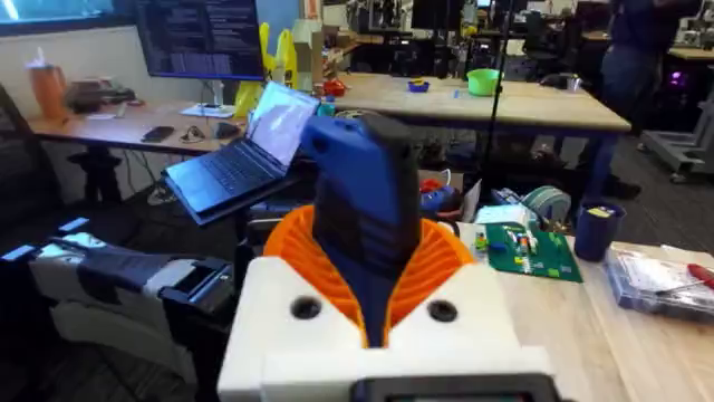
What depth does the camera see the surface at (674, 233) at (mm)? approximately 2492 mm
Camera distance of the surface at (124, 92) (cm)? approximately 210.3 cm
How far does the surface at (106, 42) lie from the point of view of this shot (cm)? approximately 235.6 cm
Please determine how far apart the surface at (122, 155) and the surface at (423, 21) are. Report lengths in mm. approximately 3854 mm
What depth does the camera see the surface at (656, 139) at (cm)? approximately 358.0 cm
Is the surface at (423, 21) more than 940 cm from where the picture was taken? no
